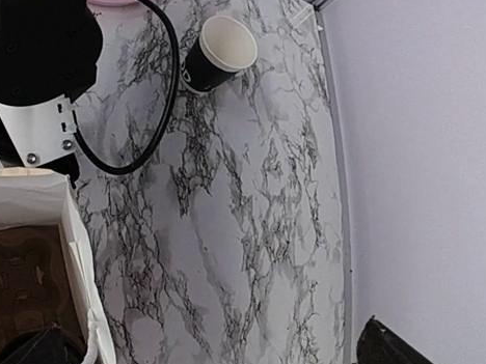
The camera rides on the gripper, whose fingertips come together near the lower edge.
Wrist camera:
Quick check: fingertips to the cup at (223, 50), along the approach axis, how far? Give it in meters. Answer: 0.427m
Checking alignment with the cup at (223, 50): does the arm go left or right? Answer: right
